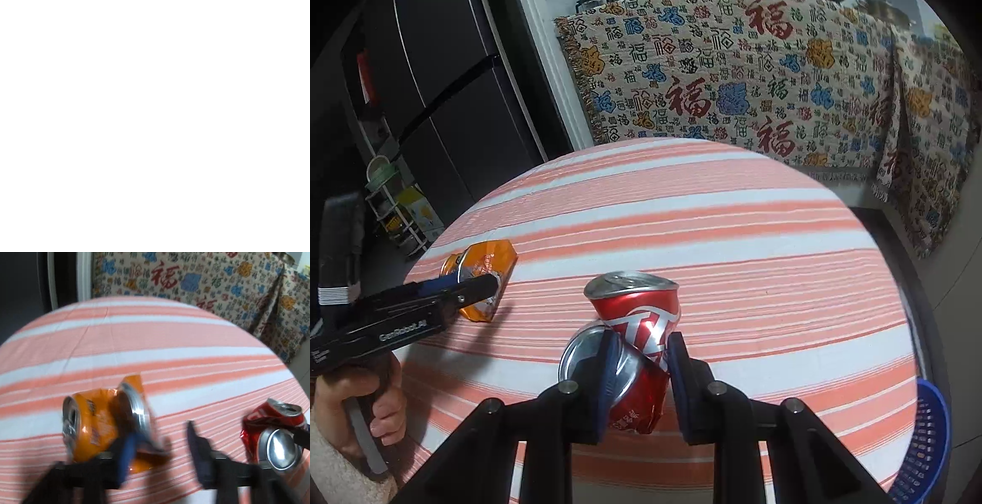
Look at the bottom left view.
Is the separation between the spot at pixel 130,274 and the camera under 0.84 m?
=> yes
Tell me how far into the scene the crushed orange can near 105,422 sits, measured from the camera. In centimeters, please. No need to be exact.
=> about 12 cm
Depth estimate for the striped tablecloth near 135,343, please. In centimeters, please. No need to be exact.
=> about 24 cm
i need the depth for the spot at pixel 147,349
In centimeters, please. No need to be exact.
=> about 24 cm
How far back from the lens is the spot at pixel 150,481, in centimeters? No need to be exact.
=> about 12 cm
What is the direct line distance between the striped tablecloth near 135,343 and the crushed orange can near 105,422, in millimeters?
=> about 156 mm
